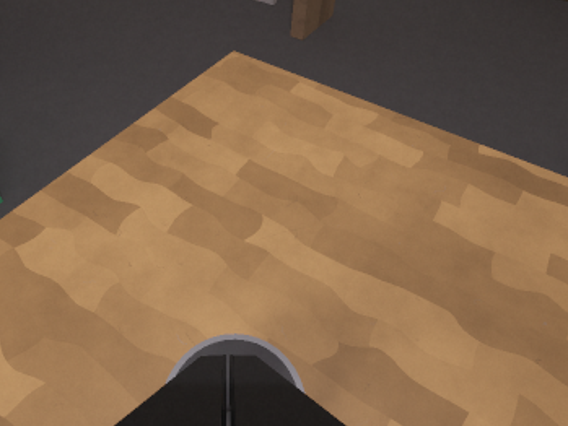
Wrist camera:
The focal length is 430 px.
Measured from the camera, the farther of the point at [523, 339] and the point at [207, 348] is the point at [523, 339].
Going straight from the point at [450, 304] to the point at [355, 134] covers 20.7 cm.
The image puts the point at [355, 134] at a depth of 47.5 cm.
The estimated depth of the point at [225, 173] from the camera is 42.2 cm.
Looking at the point at [210, 13] and the point at [450, 304], what sits nearer the lens is the point at [450, 304].
